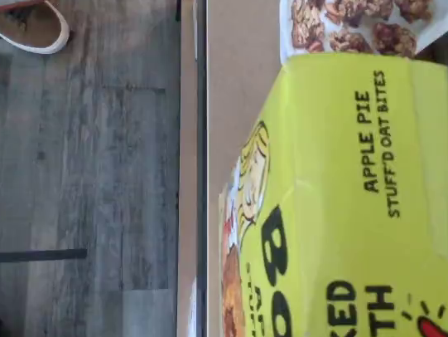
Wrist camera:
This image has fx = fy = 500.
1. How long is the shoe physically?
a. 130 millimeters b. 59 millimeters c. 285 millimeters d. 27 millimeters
a.
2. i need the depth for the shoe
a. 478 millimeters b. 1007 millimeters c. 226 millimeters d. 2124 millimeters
b.
